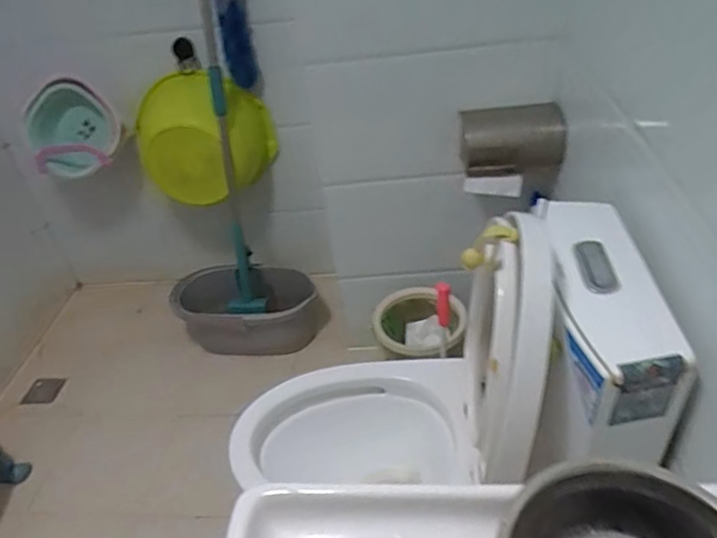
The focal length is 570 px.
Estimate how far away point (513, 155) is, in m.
1.236
